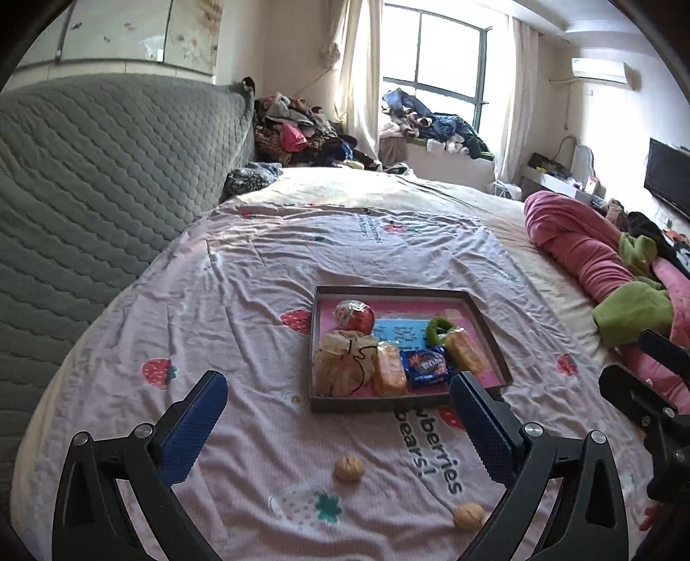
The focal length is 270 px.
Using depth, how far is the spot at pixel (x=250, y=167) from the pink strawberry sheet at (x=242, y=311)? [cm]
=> 108.4 centimetres
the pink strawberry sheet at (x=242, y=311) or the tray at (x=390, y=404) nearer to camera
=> The tray
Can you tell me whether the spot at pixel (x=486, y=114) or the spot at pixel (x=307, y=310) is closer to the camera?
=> The spot at pixel (x=307, y=310)
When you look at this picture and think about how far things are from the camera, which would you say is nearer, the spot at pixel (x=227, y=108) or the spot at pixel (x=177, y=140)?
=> The spot at pixel (x=177, y=140)
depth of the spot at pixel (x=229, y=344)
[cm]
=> 39.3 centimetres
